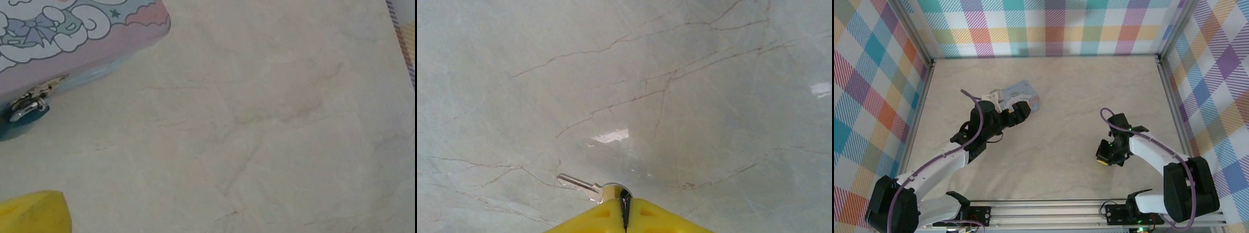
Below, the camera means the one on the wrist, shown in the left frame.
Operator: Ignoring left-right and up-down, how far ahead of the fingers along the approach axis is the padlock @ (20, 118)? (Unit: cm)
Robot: About 10.8 cm along the axis.
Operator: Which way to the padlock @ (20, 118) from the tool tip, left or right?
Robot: Left!
